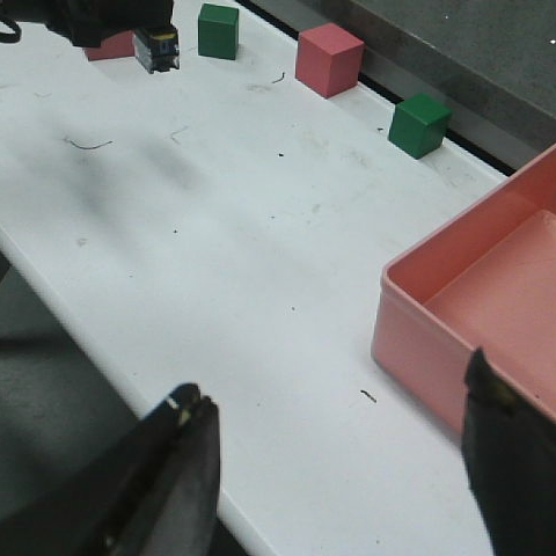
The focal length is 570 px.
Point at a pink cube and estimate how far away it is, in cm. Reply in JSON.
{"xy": [328, 52], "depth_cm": 68.9}
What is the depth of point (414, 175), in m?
0.65
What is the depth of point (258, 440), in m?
0.41
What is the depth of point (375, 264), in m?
0.55
